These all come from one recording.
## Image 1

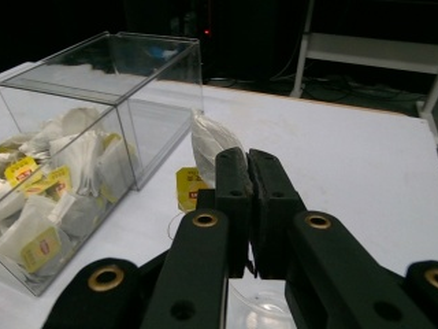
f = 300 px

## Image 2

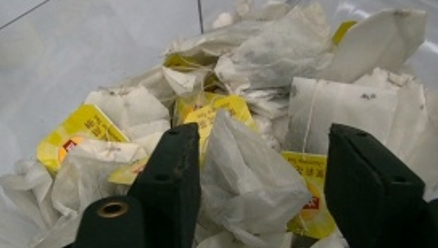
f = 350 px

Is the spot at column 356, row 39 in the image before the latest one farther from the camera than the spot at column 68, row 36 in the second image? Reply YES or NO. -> YES
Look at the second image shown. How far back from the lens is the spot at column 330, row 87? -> 13 cm
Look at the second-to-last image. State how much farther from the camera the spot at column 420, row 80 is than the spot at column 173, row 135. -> 154 cm
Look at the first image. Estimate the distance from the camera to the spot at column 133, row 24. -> 148 cm
